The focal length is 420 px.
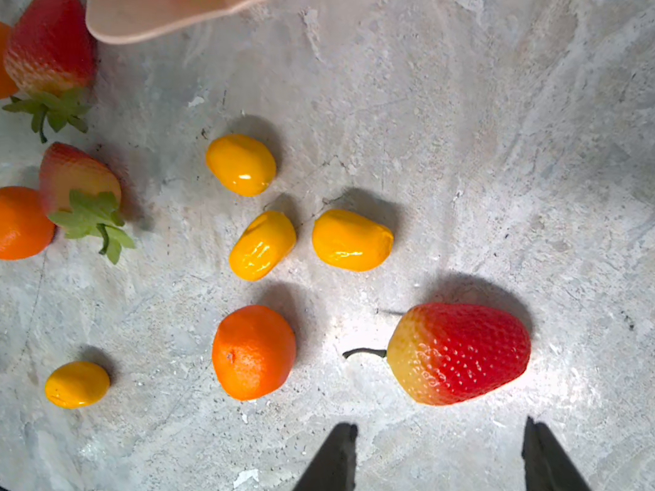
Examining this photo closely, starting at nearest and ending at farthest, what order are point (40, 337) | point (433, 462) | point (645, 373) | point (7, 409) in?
point (645, 373)
point (433, 462)
point (40, 337)
point (7, 409)

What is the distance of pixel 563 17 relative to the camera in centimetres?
14.8

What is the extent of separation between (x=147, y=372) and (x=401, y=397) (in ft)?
0.557

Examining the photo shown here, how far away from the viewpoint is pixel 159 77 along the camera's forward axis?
0.862ft

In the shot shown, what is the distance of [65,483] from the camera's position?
368mm

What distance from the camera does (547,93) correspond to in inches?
6.17

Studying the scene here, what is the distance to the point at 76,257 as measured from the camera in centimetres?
32.2

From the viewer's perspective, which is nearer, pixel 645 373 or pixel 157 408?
pixel 645 373

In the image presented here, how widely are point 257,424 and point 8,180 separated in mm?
233

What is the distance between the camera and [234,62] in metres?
0.234

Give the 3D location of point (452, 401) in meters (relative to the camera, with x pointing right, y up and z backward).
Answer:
(0.054, -0.062, -0.177)

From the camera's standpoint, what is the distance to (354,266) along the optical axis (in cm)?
19.9

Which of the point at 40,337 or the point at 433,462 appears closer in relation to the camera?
the point at 433,462

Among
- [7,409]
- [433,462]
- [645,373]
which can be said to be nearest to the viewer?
[645,373]

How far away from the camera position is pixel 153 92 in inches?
10.51

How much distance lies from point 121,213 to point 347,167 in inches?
6.14

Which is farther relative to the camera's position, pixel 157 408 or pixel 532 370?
pixel 157 408

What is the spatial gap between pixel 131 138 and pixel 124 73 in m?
0.035

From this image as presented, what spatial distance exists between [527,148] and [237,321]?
0.159 m

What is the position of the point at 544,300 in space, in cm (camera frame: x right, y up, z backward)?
(9.6, -2.3, -17.3)

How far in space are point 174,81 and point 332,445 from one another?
0.221 m

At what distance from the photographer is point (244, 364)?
0.223m

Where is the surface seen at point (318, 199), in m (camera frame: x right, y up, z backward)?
(-0.002, 0.022, -0.223)
